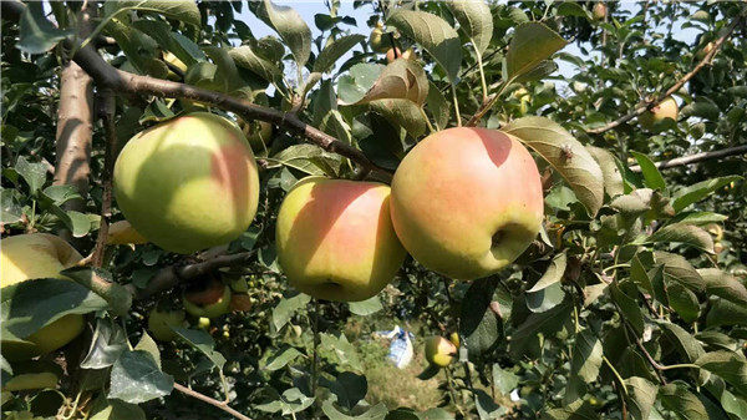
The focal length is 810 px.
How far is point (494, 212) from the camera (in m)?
0.420
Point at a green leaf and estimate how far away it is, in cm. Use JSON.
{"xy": [563, 157], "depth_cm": 43.4}
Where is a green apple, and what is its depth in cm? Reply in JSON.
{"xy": [467, 201], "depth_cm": 41.9}
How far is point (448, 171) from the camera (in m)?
0.418
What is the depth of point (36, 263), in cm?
48.2
